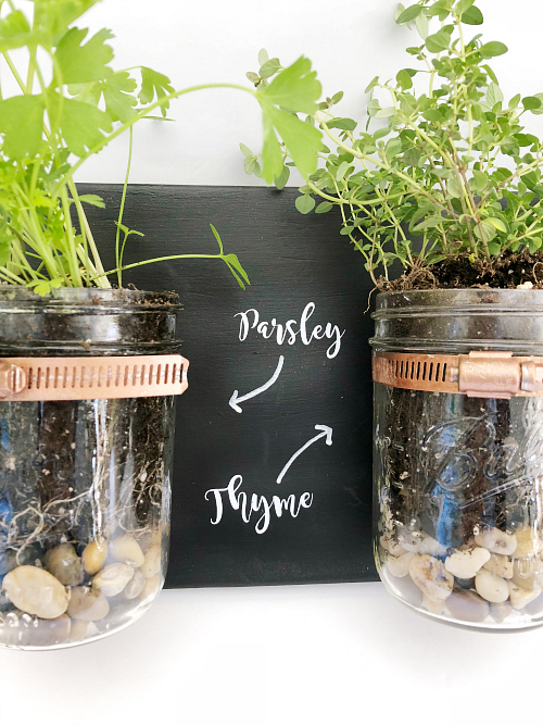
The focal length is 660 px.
In this image, the depth of the green stem near (122,210) is roughly 23.4 cm.
From where the picture was taken, the river rock near (467,562) is about 20.7 cm away.
Measured in 3D, the distance from the smooth stone near (64,564) to the black painted board near (247,367) is 9.9 cm.
